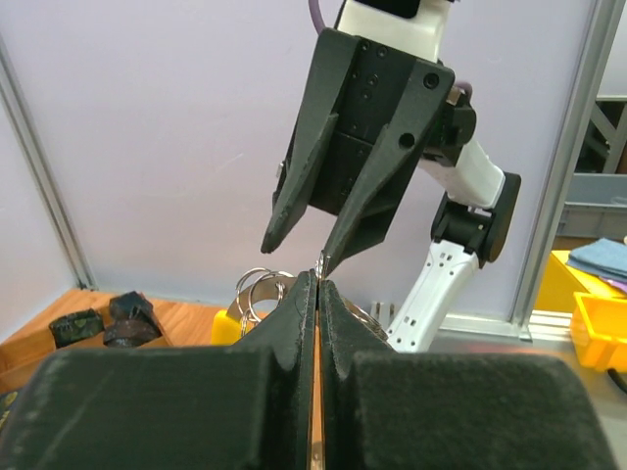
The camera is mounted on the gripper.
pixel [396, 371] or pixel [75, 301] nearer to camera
Pretty sure it's pixel [396, 371].

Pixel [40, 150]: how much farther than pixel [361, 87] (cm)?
59.6cm more distance.

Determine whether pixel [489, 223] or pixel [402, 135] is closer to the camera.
Should be pixel [402, 135].

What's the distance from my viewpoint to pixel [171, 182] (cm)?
Roughly 79.0cm.

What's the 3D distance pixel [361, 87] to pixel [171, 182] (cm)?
Looks like 66.8cm.

